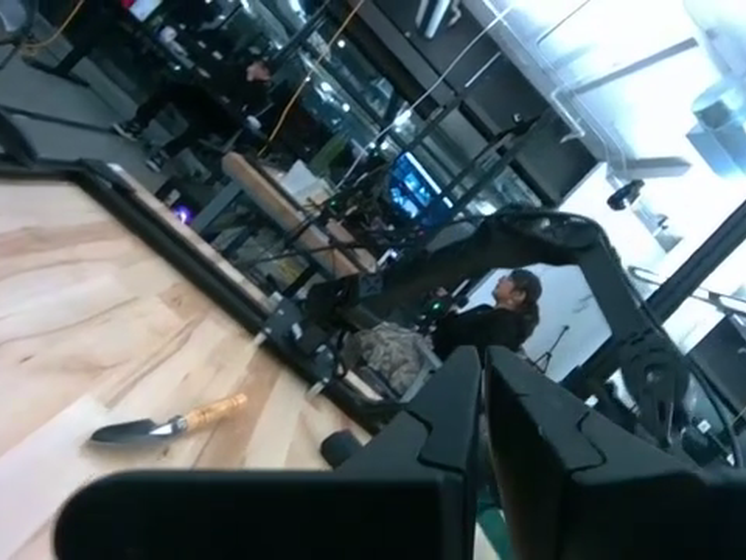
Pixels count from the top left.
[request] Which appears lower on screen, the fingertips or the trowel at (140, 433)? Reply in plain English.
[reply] In the picture, the trowel at (140, 433) appears lower than the fingertips.
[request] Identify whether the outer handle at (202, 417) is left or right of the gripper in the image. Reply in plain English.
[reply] To reach the outer handle at (202, 417), the hand has to go left.
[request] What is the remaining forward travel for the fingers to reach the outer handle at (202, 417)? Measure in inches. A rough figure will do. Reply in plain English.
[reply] The along-axis distance from the fingertips to the outer handle at (202, 417) works out to 11 inches.
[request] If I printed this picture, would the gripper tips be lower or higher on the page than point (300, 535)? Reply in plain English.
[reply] In the picture, the gripper tips appear higher than point (300, 535).
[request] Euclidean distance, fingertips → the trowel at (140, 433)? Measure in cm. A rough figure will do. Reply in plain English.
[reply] From the fingertips, the distance to the trowel at (140, 433) comes to 36 centimetres.
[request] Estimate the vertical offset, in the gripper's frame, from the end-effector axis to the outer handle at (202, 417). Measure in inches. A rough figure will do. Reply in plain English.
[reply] For the arm to point straight at the outer handle at (202, 417), its up/down shift in the gripper frame is 8 inches down.
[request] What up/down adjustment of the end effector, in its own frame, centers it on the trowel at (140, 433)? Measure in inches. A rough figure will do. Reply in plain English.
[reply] The up/down move of the end effector in its own frame that lines it up with the trowel at (140, 433) is 7 inches down.
